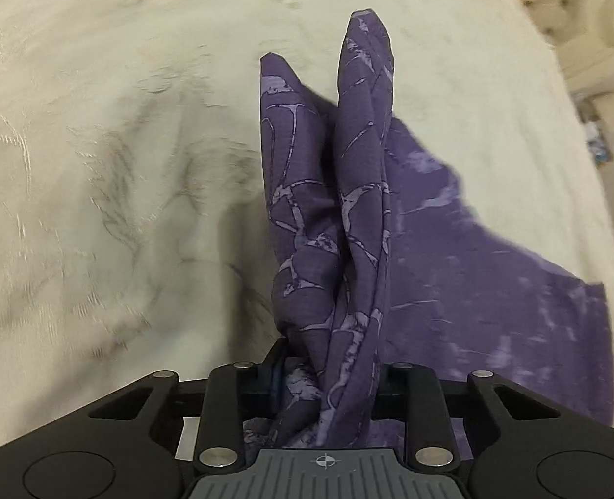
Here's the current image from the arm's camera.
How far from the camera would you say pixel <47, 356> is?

About 14.4 centimetres from the camera.

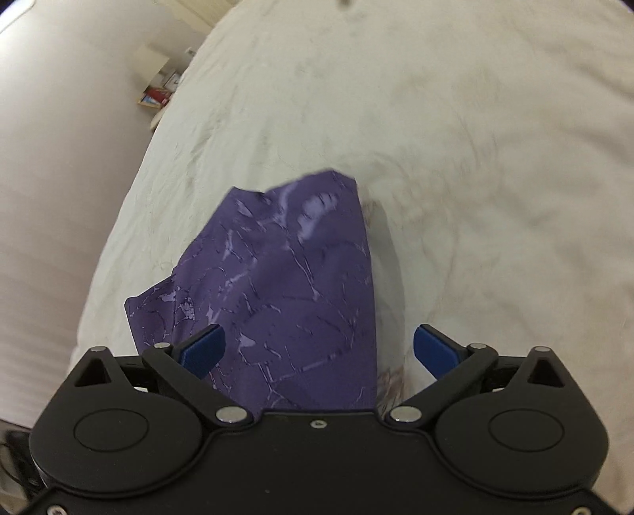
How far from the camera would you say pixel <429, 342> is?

About 11.2 centimetres from the camera.

